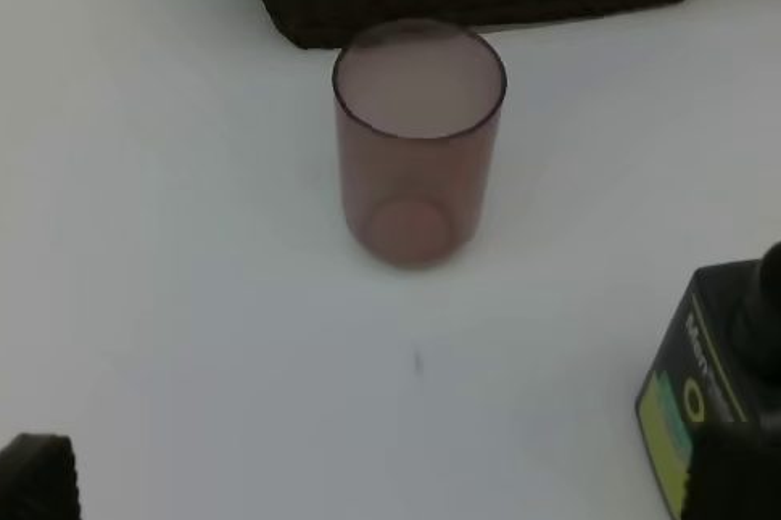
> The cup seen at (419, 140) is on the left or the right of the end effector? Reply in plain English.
From what I can see, right.
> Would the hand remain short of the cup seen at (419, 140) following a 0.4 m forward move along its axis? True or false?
false
